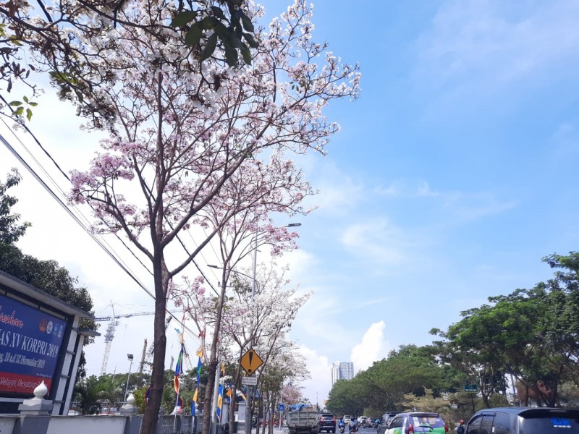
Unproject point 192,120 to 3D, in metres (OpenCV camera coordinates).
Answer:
(-2.13, -2.11, 9.70)

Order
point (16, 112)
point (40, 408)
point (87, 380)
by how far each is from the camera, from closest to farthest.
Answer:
point (16, 112) < point (40, 408) < point (87, 380)

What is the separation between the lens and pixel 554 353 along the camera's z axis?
83.4 feet

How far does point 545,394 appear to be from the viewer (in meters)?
35.6

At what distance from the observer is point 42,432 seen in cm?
981

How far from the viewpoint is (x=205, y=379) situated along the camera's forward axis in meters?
70.4

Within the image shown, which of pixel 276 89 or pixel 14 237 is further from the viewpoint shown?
pixel 14 237

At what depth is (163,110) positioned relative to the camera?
29.5 feet

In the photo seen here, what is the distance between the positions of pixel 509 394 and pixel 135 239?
5784 centimetres

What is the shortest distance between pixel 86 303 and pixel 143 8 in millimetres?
22203

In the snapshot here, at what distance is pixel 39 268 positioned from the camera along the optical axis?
24219 mm

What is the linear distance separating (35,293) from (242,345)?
11.3m

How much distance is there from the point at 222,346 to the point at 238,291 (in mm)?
3449

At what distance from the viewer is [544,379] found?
107ft

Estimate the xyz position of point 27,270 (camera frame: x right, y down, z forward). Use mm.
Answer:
(-13944, 2874, 23609)

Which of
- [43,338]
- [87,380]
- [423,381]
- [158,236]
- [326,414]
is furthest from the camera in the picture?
[423,381]

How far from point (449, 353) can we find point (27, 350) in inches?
1212

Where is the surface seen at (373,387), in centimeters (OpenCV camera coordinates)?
(1270, 2590, 6731)

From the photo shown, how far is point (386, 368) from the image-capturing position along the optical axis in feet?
207

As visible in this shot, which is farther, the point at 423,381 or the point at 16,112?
the point at 423,381

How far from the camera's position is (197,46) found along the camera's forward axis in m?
5.00

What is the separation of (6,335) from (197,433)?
1330cm
